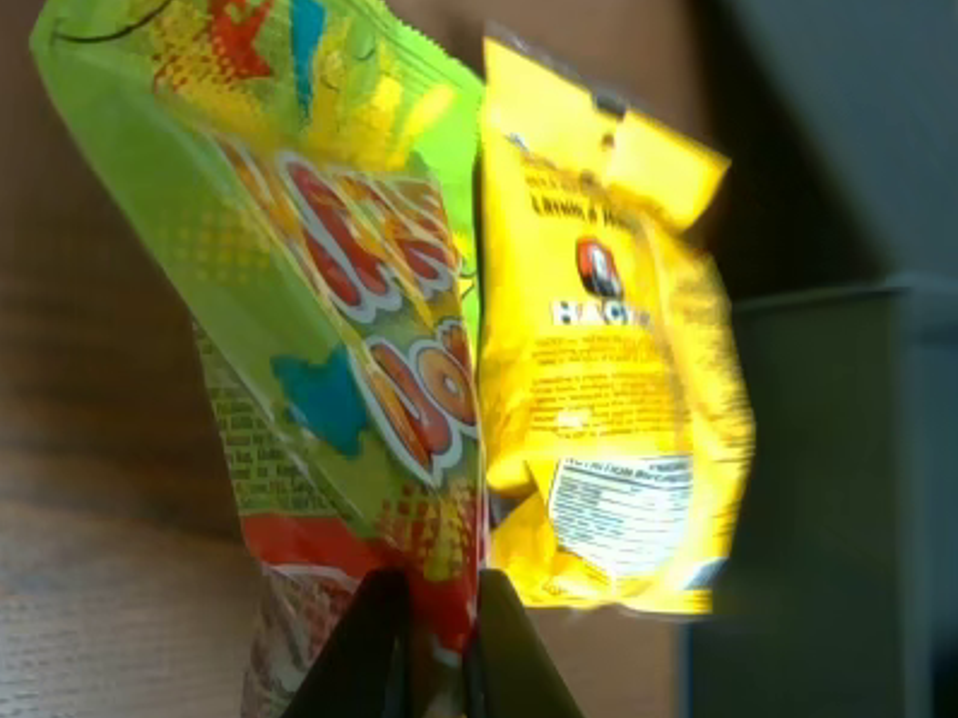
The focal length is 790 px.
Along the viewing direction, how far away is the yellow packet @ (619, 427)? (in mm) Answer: Close to 211 millimetres.
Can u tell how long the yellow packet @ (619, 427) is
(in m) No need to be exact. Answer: 0.14 metres or so.
